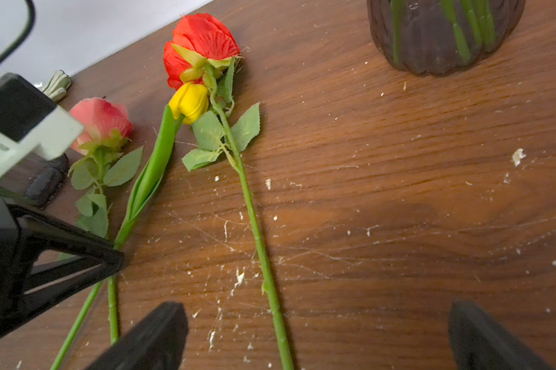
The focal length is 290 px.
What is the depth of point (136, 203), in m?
0.278
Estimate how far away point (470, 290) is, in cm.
14.2
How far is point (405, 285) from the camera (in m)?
0.155
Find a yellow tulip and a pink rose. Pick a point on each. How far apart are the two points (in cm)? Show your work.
Yellow tulip: at (188, 102), depth ≈ 30.4 cm
Pink rose: at (99, 121), depth ≈ 33.8 cm
Difference in the image plane ≈ 12.0 cm
Depth difference = 33.8 - 30.4 = 3.4 cm
Straight-line distance = √(difference in the image plane² + depth difference²) = √(12.0² + 3.4²) = 12.5 cm
